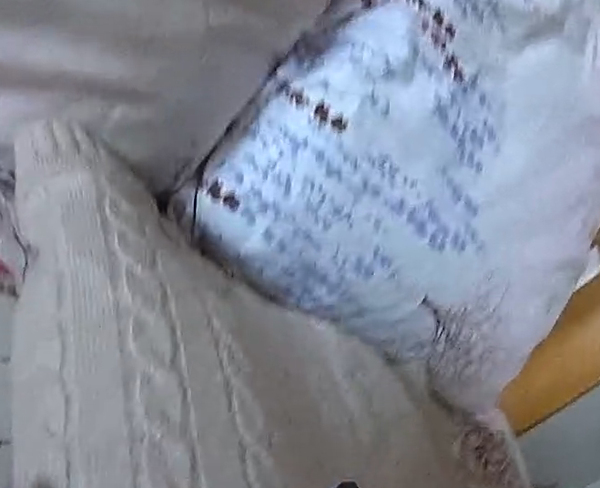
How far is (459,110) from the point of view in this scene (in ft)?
1.030

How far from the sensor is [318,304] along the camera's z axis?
32.4cm

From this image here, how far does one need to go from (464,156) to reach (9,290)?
26.0 centimetres

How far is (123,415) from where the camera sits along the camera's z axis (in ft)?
0.409

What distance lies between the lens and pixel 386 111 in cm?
28.9

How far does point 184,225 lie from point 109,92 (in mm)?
92

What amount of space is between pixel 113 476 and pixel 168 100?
162 mm

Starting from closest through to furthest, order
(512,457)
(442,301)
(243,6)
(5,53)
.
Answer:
1. (5,53)
2. (243,6)
3. (442,301)
4. (512,457)

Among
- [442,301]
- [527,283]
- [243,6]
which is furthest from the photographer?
[527,283]

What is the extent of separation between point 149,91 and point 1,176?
70mm

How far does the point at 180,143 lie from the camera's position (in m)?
0.252

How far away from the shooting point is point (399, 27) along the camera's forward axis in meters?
0.283

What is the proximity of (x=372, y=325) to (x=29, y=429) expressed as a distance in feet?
0.841

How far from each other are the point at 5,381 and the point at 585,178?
0.433 metres

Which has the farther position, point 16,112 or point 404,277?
point 404,277

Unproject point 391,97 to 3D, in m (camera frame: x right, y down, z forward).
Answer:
(0.051, -0.078, 0.289)

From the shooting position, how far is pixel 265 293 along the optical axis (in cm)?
30.8

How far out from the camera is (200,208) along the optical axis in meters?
0.278

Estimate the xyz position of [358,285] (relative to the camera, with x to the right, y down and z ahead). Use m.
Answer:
(0.033, 0.023, 0.319)

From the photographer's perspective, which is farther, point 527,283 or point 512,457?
point 512,457

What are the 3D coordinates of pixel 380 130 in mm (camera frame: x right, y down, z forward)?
(44, -60, 291)

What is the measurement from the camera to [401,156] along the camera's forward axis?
0.993ft

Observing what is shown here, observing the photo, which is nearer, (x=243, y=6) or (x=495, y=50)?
(x=243, y=6)
